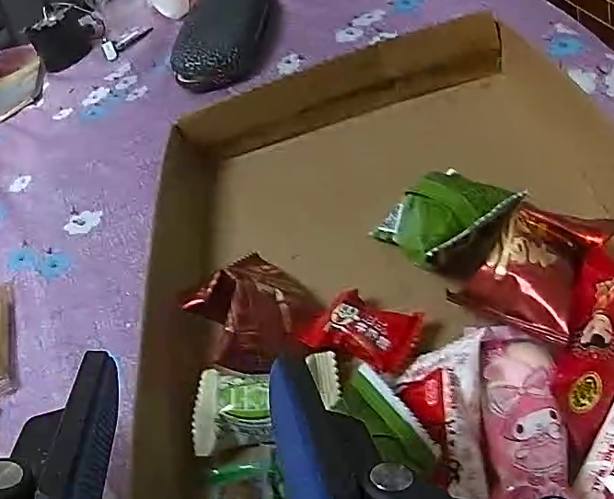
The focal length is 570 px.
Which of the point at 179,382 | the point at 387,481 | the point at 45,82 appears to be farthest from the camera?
the point at 45,82

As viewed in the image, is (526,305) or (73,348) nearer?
(526,305)

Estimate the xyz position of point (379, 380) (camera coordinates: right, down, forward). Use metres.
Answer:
(0.025, 0.043, 0.185)

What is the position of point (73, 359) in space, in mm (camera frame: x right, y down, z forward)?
(-115, 57, 262)

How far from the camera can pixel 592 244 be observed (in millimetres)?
191

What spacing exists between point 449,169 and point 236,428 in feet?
0.538

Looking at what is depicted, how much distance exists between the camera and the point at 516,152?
0.273 meters

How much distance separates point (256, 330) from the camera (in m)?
0.210

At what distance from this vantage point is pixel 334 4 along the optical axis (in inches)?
17.01

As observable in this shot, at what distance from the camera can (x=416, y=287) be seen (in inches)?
9.29

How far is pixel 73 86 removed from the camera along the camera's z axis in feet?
1.666

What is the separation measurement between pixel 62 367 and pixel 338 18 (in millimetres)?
320

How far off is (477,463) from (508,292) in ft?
0.206

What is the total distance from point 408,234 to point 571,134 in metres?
0.102

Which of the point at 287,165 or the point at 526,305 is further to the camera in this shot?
the point at 287,165

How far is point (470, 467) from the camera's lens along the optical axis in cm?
15.7

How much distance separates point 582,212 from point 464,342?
0.099 m

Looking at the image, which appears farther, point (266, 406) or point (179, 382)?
point (179, 382)

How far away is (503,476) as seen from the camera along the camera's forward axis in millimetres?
152

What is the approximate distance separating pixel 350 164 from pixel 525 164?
0.308ft

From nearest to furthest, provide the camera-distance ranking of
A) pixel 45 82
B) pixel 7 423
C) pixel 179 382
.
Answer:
pixel 179 382
pixel 7 423
pixel 45 82

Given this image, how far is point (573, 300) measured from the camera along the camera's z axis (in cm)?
18.3

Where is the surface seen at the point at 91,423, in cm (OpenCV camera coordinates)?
(-3.7, 3.2, 9.2)
